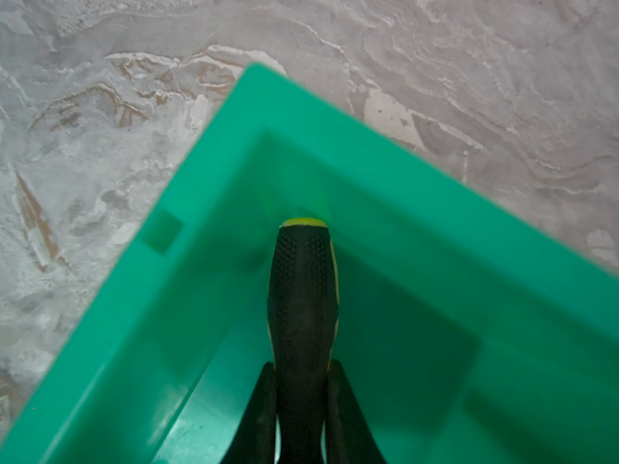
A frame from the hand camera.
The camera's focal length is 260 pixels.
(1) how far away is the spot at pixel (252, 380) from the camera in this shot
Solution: ~117 millimetres
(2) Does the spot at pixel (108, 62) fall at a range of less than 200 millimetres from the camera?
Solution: yes
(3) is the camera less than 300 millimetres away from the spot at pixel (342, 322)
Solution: yes
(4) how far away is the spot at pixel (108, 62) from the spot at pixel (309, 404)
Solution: ~183 millimetres
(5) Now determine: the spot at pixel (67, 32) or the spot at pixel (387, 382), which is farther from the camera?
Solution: the spot at pixel (67, 32)
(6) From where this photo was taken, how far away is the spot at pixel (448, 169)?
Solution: ~128 millimetres
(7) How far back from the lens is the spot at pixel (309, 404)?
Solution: ~73 millimetres
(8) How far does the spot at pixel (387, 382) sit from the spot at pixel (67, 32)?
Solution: ~239 millimetres
